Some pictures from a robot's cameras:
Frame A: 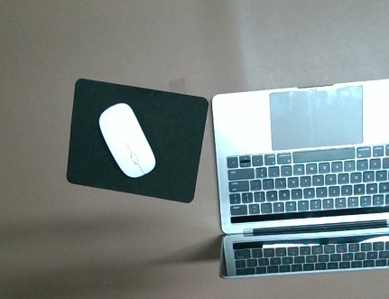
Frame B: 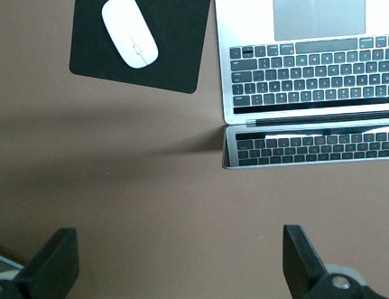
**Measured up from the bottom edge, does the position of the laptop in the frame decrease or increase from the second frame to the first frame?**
decrease

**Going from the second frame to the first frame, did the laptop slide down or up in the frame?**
down

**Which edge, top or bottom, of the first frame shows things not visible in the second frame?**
top

